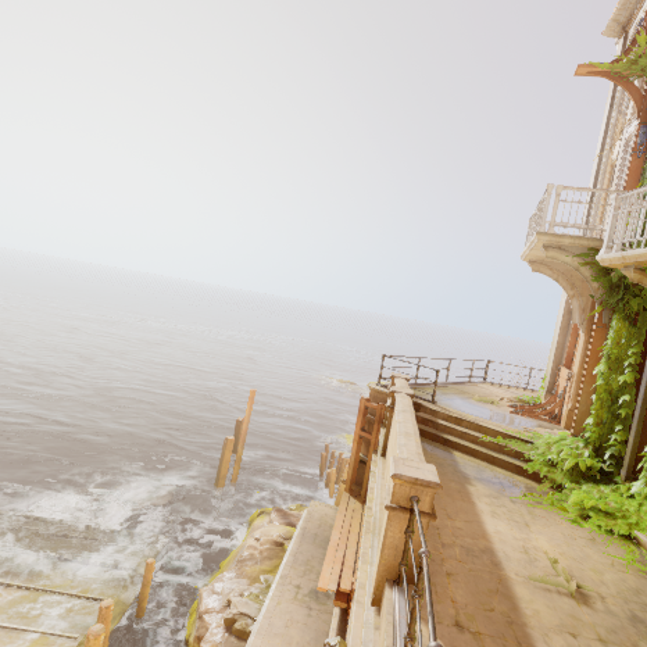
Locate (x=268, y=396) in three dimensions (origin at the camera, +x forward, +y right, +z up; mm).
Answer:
(48007, -5969, -7957)

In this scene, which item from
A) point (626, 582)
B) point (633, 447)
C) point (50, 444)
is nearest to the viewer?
point (626, 582)

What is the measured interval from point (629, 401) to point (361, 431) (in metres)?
6.99

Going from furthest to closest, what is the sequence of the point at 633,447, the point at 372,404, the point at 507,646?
the point at 372,404, the point at 633,447, the point at 507,646

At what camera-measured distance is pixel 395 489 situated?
4872mm

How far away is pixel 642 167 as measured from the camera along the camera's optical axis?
9667mm

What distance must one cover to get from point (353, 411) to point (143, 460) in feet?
84.0

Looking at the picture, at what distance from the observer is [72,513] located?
18.6m

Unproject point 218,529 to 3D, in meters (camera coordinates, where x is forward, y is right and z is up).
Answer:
(20.44, -4.86, -9.56)

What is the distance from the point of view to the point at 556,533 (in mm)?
6819

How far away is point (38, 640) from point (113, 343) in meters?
56.4

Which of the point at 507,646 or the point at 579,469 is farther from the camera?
the point at 579,469

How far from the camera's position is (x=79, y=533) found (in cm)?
1711

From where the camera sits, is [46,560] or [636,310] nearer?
[636,310]

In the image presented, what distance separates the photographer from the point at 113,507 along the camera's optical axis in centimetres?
1972

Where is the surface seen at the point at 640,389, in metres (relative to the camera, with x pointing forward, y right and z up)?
(8.51, 6.07, -1.28)

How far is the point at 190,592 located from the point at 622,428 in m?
14.6

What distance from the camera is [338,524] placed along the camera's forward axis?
37.7ft

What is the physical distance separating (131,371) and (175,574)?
116 ft

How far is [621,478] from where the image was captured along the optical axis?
858cm

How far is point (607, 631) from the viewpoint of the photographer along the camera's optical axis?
4.67m

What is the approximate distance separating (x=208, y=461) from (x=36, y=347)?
35970mm

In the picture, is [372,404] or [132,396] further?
[132,396]
